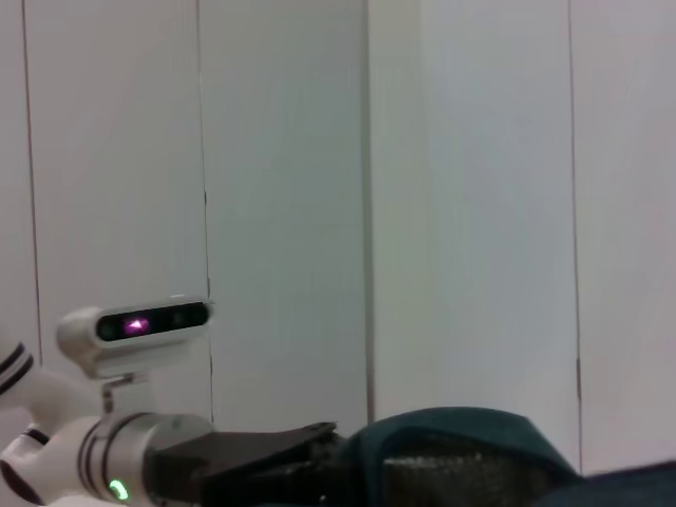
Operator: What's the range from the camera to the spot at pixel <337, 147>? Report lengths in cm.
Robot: Depth: 136.7 cm.
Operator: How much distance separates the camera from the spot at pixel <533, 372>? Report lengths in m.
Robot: Maybe 0.759 m.
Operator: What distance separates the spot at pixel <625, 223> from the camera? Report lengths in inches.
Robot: It's roughly 23.8 in from the lens.
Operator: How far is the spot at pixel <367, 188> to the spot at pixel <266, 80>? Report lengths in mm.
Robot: I get 304 mm.
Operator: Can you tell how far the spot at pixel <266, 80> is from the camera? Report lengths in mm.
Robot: The depth is 1322 mm.
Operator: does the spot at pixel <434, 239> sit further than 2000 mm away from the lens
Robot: nope
